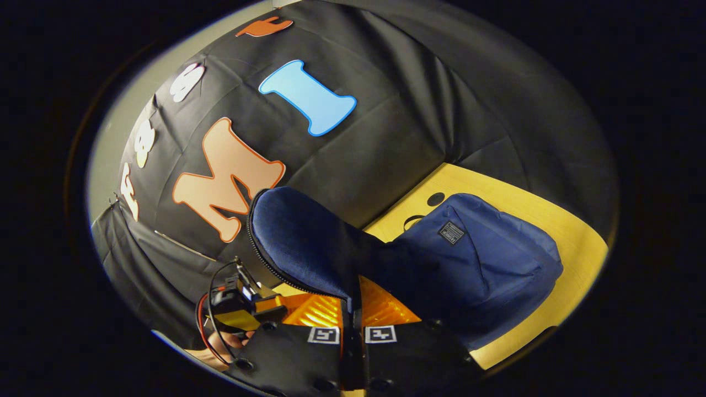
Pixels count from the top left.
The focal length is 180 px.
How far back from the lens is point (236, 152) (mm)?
440 millimeters

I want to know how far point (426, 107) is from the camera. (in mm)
496 millimeters

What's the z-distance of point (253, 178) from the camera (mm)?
484 millimeters

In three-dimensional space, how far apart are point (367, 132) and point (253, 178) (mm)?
388 millimeters

